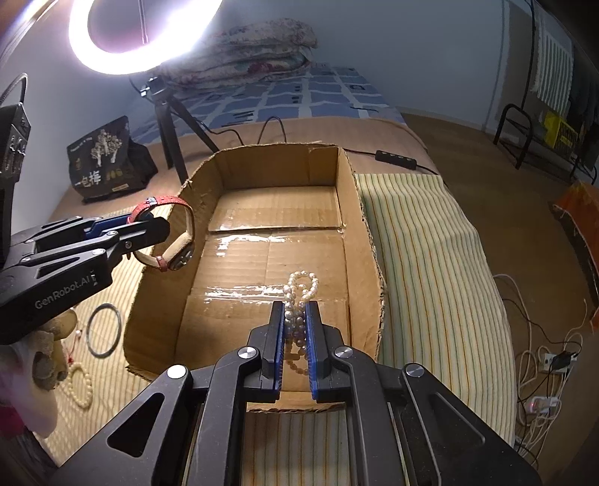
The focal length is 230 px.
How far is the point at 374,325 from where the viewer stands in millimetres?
131

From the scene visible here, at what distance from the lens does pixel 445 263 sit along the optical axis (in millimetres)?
210

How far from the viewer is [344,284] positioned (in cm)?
20.6

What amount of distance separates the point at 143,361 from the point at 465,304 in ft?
0.971

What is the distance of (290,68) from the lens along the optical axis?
0.807m

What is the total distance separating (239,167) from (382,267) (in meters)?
0.212

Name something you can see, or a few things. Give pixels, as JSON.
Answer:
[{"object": "pale bead bracelet", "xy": [84, 389]}, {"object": "black ring", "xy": [105, 329]}, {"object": "white pearl strand", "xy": [301, 288]}]

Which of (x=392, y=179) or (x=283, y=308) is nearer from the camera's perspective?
(x=283, y=308)

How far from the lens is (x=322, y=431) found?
0.135 meters

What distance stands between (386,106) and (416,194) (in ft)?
1.518

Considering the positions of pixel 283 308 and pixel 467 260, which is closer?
pixel 283 308

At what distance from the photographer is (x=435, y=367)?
153 millimetres

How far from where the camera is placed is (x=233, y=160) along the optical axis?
273 mm

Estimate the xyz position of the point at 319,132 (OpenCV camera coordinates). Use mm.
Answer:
(49, -229, 413)

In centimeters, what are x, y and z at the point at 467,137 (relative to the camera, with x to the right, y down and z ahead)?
(118.7, -76.4, 110.9)

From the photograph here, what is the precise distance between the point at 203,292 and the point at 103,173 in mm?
368

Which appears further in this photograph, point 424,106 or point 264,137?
point 424,106

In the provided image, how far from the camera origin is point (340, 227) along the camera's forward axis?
24.5cm
